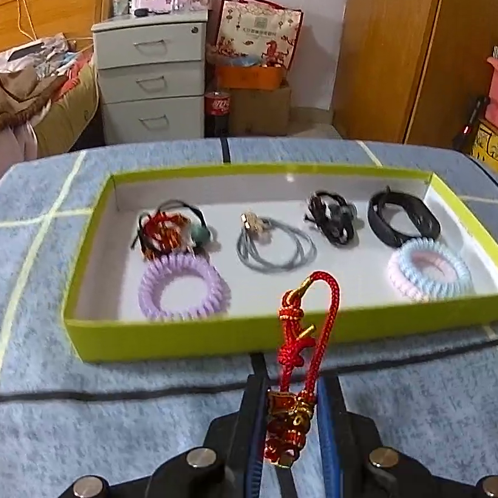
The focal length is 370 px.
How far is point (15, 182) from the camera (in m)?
0.292
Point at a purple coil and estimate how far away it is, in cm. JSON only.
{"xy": [162, 269], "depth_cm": 22.0}
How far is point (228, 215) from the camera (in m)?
0.279
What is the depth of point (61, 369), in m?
0.171
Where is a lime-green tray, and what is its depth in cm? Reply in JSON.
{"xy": [98, 280], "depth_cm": 21.3}
